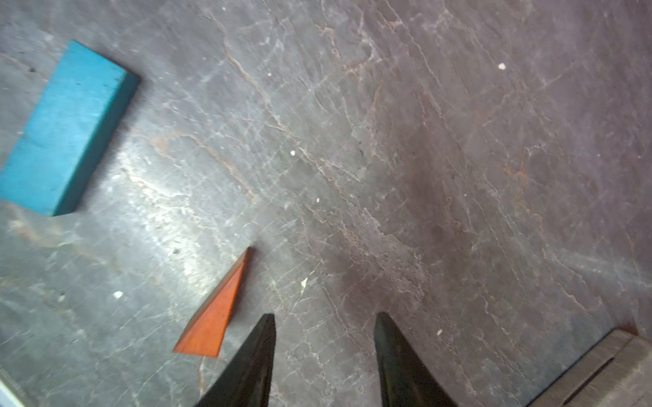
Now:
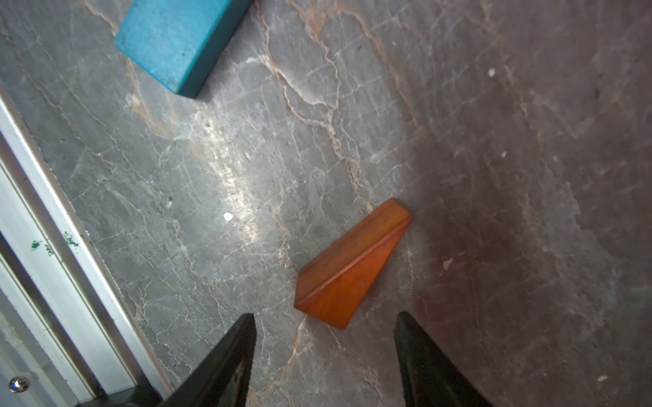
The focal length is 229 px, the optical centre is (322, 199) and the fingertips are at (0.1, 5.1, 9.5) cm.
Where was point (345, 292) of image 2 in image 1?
[210, 328]
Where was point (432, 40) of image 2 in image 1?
[248, 141]
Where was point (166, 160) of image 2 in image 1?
[54, 263]
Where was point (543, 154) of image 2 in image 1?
[343, 194]
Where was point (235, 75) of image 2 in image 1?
[105, 189]
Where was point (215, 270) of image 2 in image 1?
[113, 342]
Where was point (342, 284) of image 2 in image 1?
[206, 322]
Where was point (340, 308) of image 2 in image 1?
[208, 341]
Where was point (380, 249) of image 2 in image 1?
[229, 287]
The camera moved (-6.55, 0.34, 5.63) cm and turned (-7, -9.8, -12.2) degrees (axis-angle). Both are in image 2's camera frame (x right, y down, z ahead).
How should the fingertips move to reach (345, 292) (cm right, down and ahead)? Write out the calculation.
Same point in image 1: (210, 328)
Lens distortion: small
Without the rotation = (210, 328) rotated by (7, 9.8, 12.2) degrees = (241, 267)
Parallax in x = 241 - 345 = -104 px
Pixels from centre = 241 - 322 = -81 px
Depth = (focal length * move right - pixels from centre * move ahead) / parallax = (229 * (-6.55) - (-81) * 5.63) / (-104) = (-1499.95 - (-456.03)) / (-104) = -1043.92 / (-104) = 10.0 cm
Right of the camera ≈ 1.0 cm
Down from the camera ≈ 3.8 cm
From the fingertips = (right, down, depth) - fingertips = (1.0, 3.8, 10.0) - (0.1, 5.1, 9.5) = (0.9, -1.3, 0.5) cm
If I closed now, would that point be between the fingertips? maybe
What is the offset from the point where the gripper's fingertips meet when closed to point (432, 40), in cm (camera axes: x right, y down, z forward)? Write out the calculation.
Same point in image 1: (248, 141)
Lens distortion: small
Without the rotation = (248, 141) rotated by (7, 9.8, 12.2) degrees = (304, 102)
Parallax in x = 304 - 432 = -128 px
Pixels from centre = 304 - 322 = -18 px
Depth = (focal length * move right - pixels from centre * move ahead) / parallax = (229 * (-6.55) - (-18) * 5.63) / (-128) = (-1499.95 - (-101.34)) / (-128) = -1398.61 / (-128) = 10.9 cm
Right of the camera ≈ 5.3 cm
Down from the camera ≈ -7.0 cm
From the fingertips = (right, down, depth) - fingertips = (5.3, -7.0, 10.9) - (0.1, 5.1, 9.5) = (5.2, -12.1, 1.4) cm
If I closed now, would that point be between the fingertips? no
